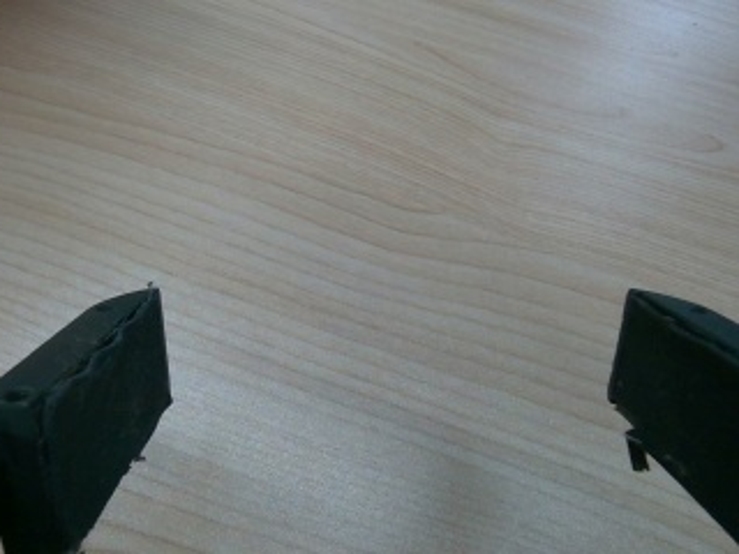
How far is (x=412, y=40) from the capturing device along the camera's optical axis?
0.771ft

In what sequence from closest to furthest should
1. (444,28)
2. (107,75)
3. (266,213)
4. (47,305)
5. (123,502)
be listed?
(123,502) < (47,305) < (266,213) < (107,75) < (444,28)

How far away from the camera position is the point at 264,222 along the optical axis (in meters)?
0.166

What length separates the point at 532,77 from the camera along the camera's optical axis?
235 mm

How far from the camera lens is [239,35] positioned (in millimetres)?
216

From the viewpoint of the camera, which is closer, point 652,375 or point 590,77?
point 652,375

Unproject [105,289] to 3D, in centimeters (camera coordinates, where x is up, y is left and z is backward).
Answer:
(-0.4, 7.8, -14.4)

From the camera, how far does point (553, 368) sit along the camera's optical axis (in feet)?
0.512

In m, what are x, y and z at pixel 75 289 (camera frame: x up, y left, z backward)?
(-0.004, 0.087, -0.142)

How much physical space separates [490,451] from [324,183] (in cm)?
10.4

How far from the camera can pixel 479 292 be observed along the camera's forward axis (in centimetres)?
16.7

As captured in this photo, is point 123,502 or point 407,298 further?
point 407,298

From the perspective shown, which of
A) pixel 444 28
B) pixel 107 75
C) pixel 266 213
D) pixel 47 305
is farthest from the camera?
pixel 444 28

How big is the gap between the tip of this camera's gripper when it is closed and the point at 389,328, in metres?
0.042

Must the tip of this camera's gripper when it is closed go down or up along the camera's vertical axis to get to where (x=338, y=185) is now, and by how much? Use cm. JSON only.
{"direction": "up", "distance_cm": 4.1}

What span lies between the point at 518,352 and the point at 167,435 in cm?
10.4

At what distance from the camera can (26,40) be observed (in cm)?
19.3

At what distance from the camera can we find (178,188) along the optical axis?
0.551ft

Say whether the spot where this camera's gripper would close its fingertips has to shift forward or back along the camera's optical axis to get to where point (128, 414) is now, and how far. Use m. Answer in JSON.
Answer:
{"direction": "back", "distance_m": 0.034}

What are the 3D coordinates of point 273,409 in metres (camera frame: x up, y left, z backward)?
(-0.036, 0.026, -0.134)

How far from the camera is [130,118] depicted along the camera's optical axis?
18.1cm

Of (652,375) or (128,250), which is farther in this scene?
(128,250)

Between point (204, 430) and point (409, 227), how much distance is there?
0.094 metres

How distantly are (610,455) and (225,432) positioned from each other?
4.22 inches

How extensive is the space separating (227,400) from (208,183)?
0.078 meters

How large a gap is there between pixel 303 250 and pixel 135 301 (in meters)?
0.082

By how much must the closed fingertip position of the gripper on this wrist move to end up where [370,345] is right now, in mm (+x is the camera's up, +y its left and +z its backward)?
(-12, 3, -37)
